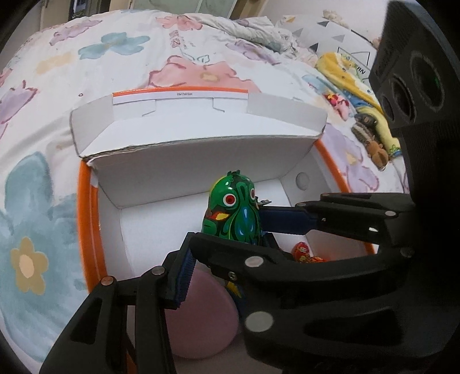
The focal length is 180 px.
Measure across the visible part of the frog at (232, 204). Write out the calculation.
Real size ≈ 3.0 cm
Edge pixels: (208, 200), (258, 209)
Apparent size = √((258 - 208)² + (209 - 200)²) = 51 px
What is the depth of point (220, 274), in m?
0.073
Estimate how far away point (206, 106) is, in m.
0.265
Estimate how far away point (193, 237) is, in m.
0.091
